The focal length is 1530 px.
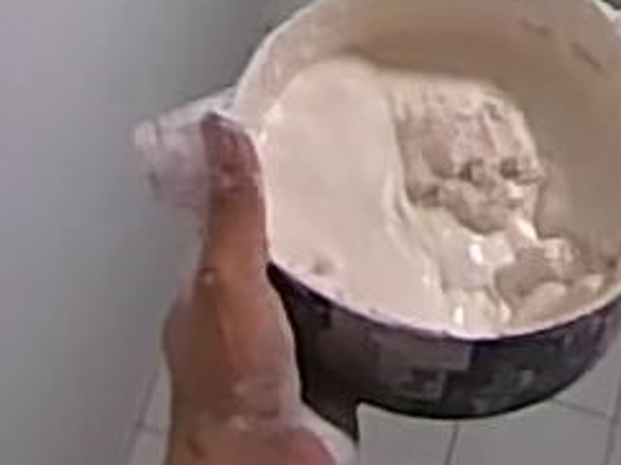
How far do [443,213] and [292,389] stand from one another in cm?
12.8

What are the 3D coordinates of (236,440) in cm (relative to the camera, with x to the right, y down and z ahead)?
(-2.6, 7.2, 52.6)

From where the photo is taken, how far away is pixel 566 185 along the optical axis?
64.3cm

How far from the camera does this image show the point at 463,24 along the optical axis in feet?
2.151

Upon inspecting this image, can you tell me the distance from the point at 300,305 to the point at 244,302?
0.023m

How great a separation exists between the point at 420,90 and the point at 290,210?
80mm

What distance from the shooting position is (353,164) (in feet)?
2.108

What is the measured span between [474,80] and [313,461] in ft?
0.640

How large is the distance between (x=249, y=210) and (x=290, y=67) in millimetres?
115

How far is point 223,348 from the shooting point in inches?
21.25

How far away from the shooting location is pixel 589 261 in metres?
0.612

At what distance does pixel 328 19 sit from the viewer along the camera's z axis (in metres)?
0.642

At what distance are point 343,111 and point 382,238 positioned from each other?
0.196 ft

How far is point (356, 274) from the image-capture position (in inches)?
24.77

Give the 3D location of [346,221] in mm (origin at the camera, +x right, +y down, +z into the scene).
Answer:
(14, -5, 626)

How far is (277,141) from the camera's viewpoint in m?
0.641

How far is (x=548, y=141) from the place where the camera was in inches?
25.62

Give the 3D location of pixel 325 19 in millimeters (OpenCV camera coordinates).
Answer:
(6, -90, 642)
